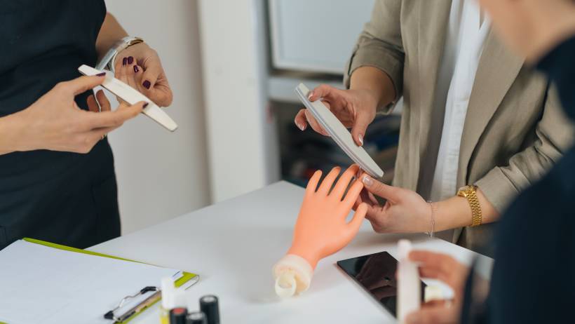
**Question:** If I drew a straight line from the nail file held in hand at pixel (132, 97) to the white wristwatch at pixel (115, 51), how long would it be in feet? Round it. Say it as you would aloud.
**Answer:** one foot

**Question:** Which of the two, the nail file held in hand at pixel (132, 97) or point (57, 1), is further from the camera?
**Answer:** point (57, 1)

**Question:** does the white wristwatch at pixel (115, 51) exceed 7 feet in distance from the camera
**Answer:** no

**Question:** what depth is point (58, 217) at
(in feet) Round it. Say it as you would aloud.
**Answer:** five feet

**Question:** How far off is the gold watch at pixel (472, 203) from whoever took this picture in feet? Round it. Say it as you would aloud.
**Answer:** five feet

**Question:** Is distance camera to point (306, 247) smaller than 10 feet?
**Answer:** yes

